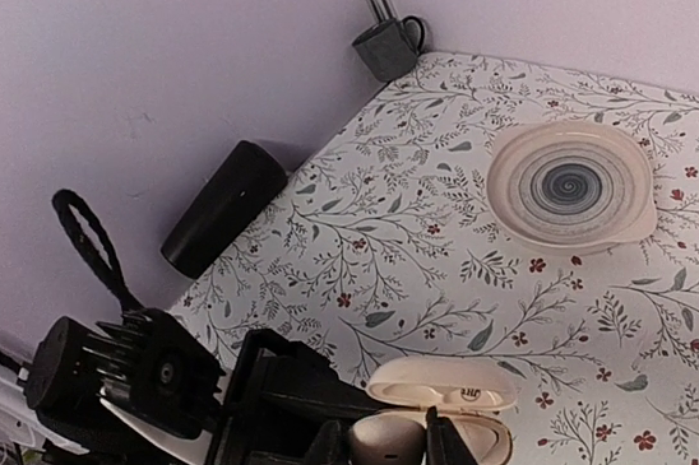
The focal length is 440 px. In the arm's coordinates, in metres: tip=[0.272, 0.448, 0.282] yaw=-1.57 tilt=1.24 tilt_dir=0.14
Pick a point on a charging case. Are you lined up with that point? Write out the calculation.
Charging case: at (468, 389)
Where the gripper would land, going straight down: (385, 436)
Error right in the image ≈ 0.013 m
Error up in the image ≈ 0.024 m
Image right, in the arm's axes = (cos(yaw), sin(yaw)) = (cos(-1.57), sin(-1.57)) = (0.001, -1.000)
Image up, in the arm's axes = (-sin(yaw), cos(yaw)) = (1.000, 0.001)
Move = error right · image right + error up · image up = 0.013 · (0.001, -1.000) + 0.024 · (1.000, 0.001) = (0.024, -0.013) m
Goal = tip + move = (0.272, 0.448) + (0.024, -0.013) = (0.296, 0.435) m
Length of the move = √(0.024² + (-0.013)²) = 0.027 m
Lined up (within 0.02 m)? 0.027 ≥ 0.02, so no
